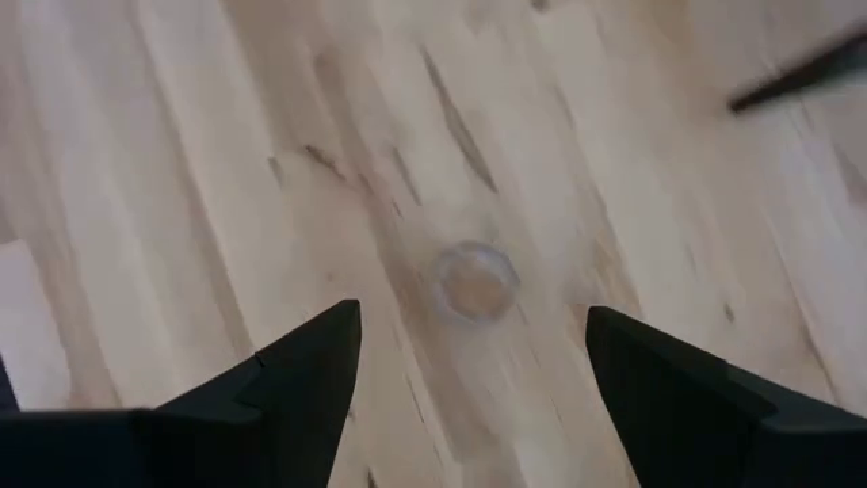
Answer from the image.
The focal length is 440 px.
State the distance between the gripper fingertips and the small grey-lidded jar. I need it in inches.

About 5.9 inches.

